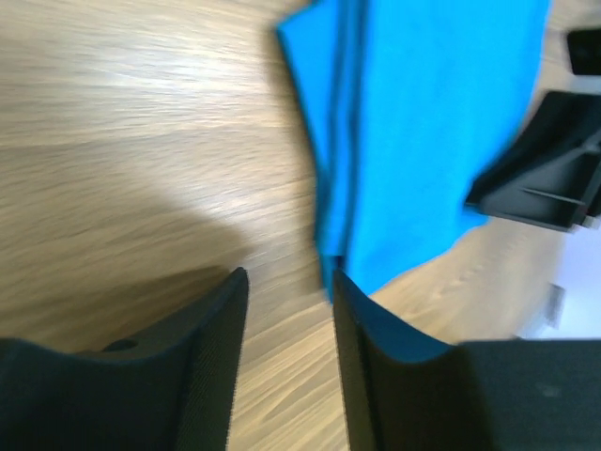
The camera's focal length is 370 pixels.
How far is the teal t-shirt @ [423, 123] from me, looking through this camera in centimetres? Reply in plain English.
About 21.4 centimetres from the camera.
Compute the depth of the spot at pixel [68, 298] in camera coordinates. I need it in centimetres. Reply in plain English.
11.3 centimetres or so.
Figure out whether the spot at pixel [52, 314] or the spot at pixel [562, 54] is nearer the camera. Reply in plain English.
I'd say the spot at pixel [52, 314].
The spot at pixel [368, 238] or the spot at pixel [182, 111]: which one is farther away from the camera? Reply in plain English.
Looks like the spot at pixel [368, 238].
